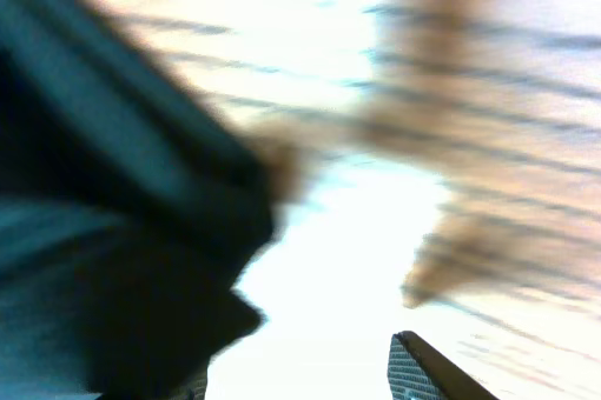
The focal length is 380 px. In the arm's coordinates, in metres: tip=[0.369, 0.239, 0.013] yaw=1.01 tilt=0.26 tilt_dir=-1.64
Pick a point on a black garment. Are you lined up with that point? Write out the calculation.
Black garment: pixel (97, 219)
Spot straight below the gripper: (312, 295)
Offset right in the picture ≈ -0.053 m
Offset up in the picture ≈ 0.027 m
Picture right, in the arm's axes = (cos(yaw), sin(yaw)) = (cos(1.01), sin(1.01)) = (0.532, 0.847)
Picture up, in the arm's axes = (-sin(yaw), cos(yaw)) = (-0.847, 0.532)
Move = offset right · picture right + offset up · picture up = -0.053 · (0.532, 0.847) + 0.027 · (-0.847, 0.532) = (-0.051, -0.031) m
Target = tip + move = (0.369, 0.239) + (-0.051, -0.031) = (0.318, 0.208) m
Length of the move = √((-0.051)² + (-0.031)²) = 0.060 m
Lined up (within 0.02 m)? 0.060 ≥ 0.02, so no
